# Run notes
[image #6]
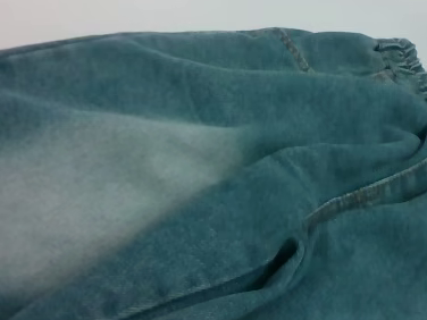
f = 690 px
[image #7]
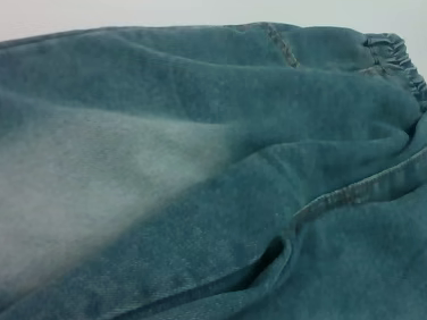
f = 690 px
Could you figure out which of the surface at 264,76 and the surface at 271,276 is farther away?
the surface at 264,76
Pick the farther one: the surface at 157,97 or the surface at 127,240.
the surface at 157,97
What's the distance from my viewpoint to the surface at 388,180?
roughly 0.420 m
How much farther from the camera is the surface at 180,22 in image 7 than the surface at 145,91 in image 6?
0.089 m
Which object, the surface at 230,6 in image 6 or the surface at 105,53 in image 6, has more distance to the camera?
the surface at 230,6 in image 6
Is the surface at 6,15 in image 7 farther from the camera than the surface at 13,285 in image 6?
yes
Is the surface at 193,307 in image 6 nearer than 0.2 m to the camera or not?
no
